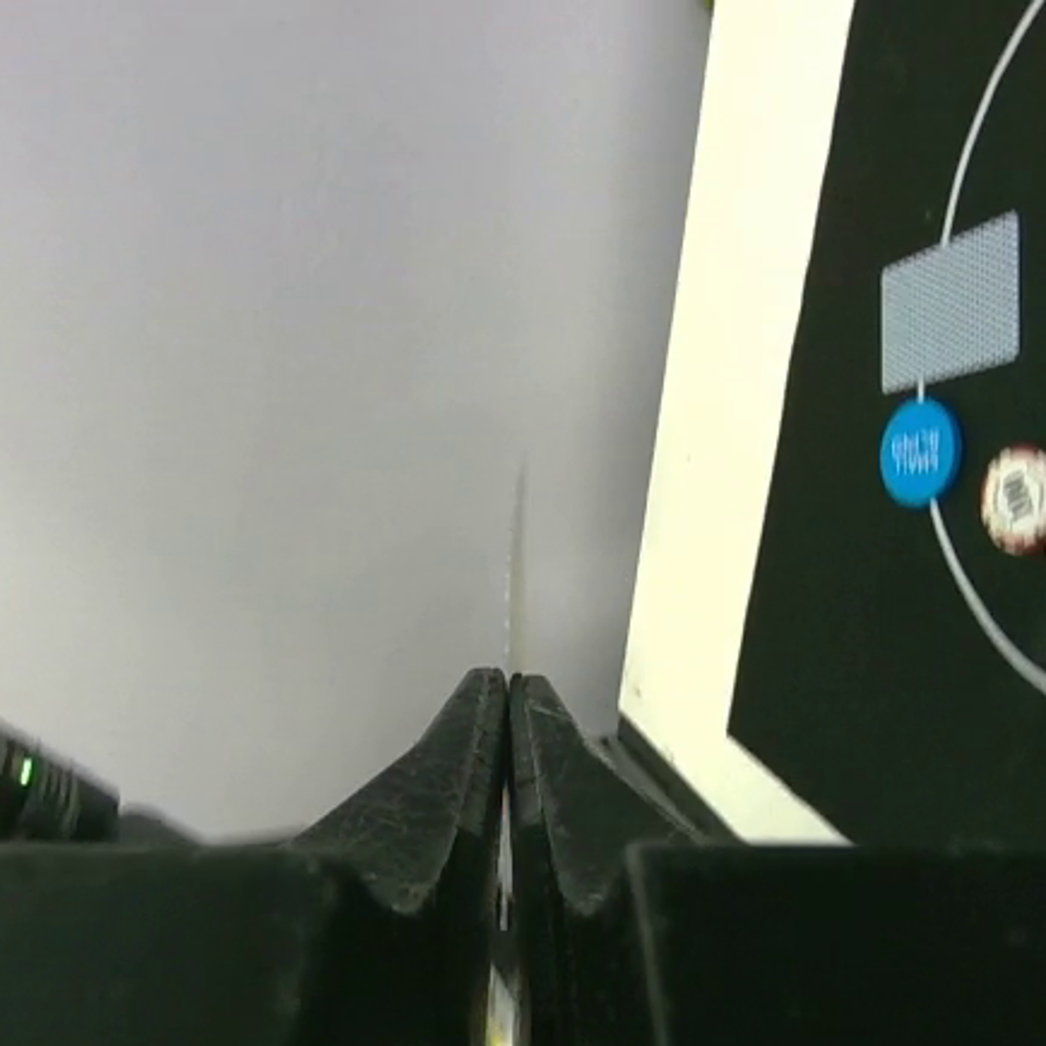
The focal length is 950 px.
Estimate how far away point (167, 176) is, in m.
0.626
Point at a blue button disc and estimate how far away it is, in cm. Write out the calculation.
Location: (919, 453)
Edge pixels: (920, 397), (920, 506)
Span in pixels = 506 - 397 = 109 px
Physical span ≈ 5.2 cm
Depth = focal length × physical span / span in pixels = 950 × 5.2 / 109 = 45.3 cm
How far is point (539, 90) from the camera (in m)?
0.684
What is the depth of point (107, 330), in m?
0.640
